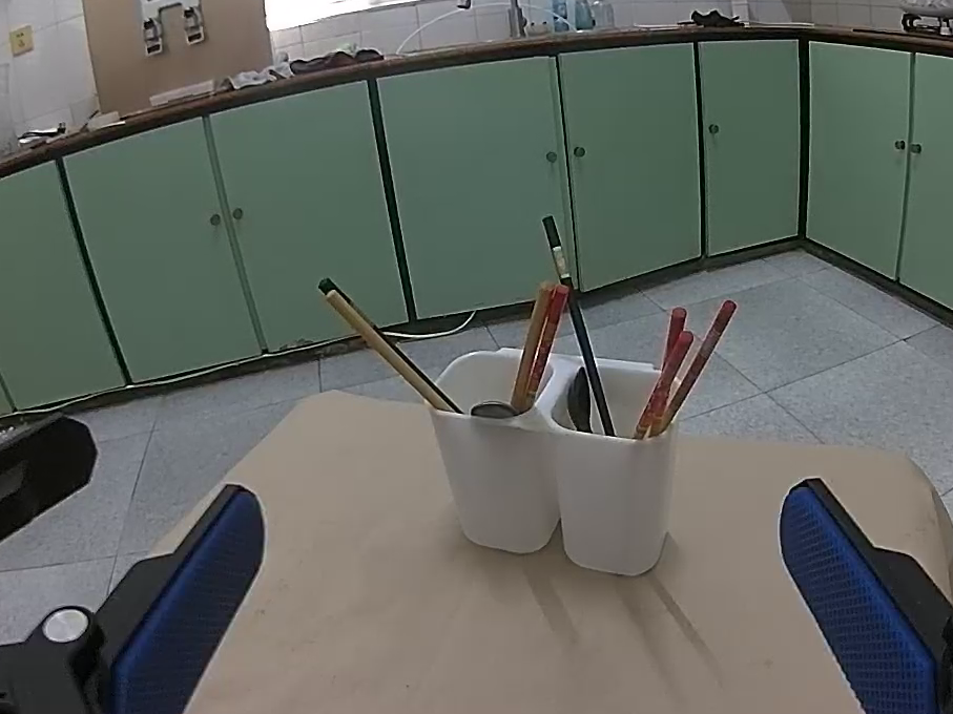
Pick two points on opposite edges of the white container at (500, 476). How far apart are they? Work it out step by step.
Actual span ~ 14.1 cm
Opposite edges: (470, 354), (524, 553)
Apparent span = sqrt((524 - 470)**2 + (553 - 354)**2) = 206 px
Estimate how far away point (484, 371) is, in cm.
42.6
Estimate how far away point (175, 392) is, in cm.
167.0
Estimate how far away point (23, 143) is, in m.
1.516
